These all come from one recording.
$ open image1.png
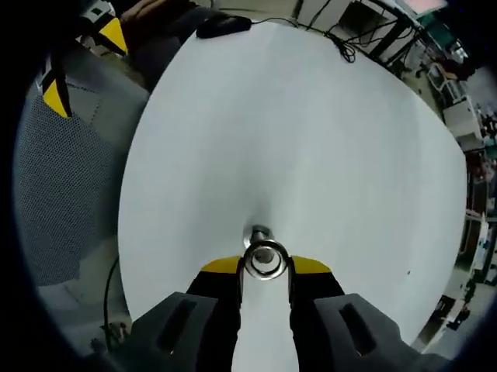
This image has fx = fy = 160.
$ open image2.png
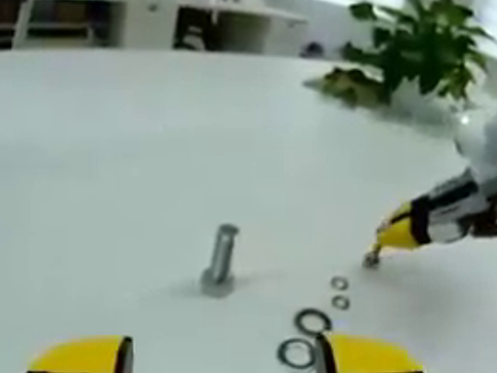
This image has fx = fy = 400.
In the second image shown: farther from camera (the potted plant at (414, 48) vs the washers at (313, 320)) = potted plant
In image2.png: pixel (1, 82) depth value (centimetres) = 73.0
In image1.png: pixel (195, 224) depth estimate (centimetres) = 19.8
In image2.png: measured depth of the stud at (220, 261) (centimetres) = 35.9
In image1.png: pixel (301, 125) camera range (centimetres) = 21.8
